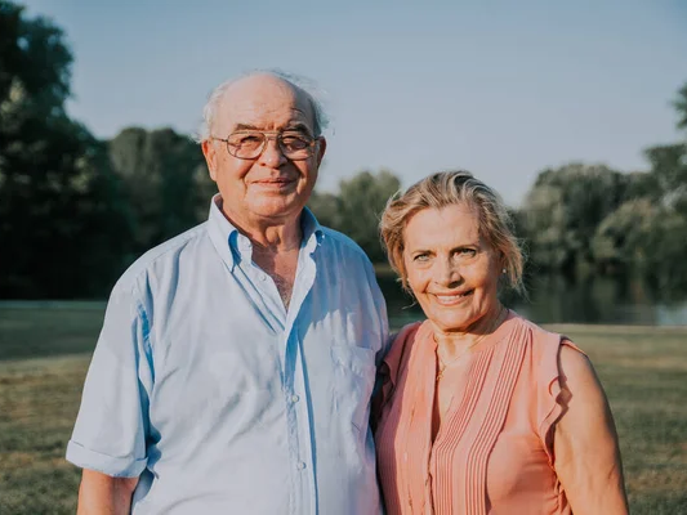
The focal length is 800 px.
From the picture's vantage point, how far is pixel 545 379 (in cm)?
217

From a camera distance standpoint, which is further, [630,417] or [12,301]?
[12,301]

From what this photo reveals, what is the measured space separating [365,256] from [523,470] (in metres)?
0.91

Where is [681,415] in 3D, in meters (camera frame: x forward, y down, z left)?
(7.94, 1.56, -3.34)

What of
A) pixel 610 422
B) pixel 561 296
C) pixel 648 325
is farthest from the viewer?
pixel 561 296

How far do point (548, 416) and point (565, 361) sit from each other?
0.56 ft

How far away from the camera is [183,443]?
2151 mm

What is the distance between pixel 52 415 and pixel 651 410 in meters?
5.97

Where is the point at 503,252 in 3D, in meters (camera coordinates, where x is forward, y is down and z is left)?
(2.45, -0.01, -0.49)

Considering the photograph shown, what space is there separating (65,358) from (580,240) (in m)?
32.9

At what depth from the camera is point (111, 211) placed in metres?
28.6

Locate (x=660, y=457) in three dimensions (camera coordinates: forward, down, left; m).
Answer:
(6.41, 1.60, -2.53)

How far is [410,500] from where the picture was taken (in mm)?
2253

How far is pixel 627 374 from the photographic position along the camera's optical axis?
407 inches

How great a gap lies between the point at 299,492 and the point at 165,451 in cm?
38

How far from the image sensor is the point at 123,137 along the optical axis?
170 ft

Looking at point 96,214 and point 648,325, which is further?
point 96,214

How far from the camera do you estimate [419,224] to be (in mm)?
2441

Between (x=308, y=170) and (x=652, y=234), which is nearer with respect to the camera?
(x=308, y=170)

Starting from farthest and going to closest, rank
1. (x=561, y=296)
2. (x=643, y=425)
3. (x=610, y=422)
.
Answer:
(x=561, y=296), (x=643, y=425), (x=610, y=422)

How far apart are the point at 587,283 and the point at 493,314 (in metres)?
34.9

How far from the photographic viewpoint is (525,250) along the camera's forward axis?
258 centimetres

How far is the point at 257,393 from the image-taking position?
7.07 ft
